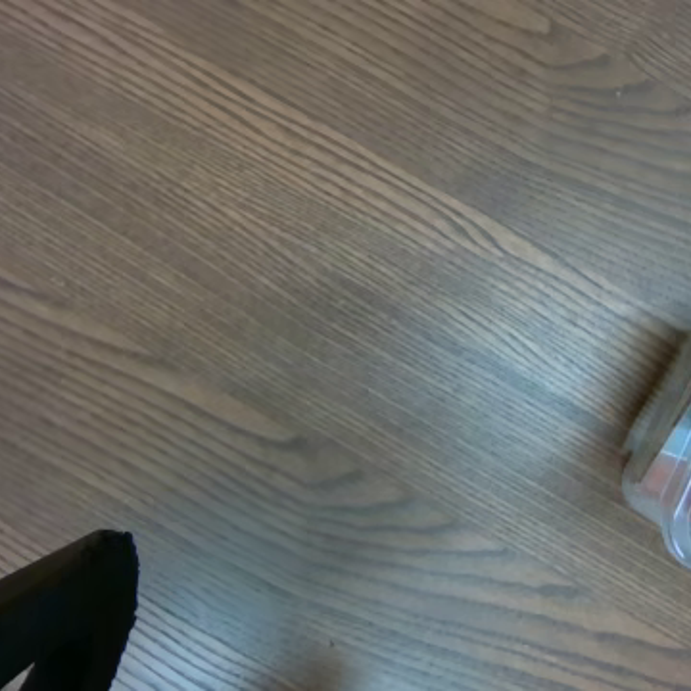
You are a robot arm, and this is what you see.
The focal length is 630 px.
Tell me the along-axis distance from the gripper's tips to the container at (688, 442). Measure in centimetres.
15.5
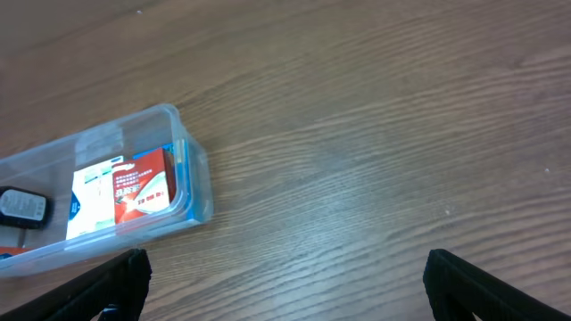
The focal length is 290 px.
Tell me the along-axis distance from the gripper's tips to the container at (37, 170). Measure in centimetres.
26.8
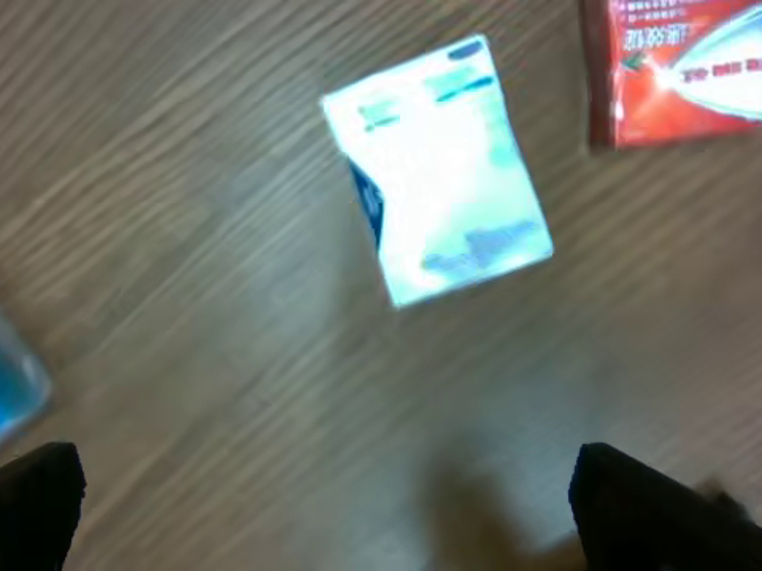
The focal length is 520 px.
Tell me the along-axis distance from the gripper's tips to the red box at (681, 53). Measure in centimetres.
19.7
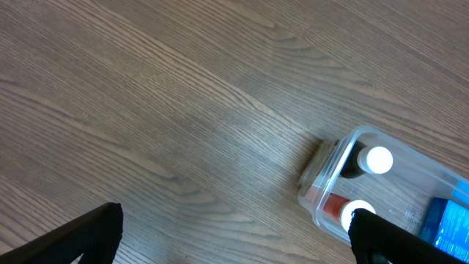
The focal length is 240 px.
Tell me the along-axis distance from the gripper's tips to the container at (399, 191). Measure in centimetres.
22.6
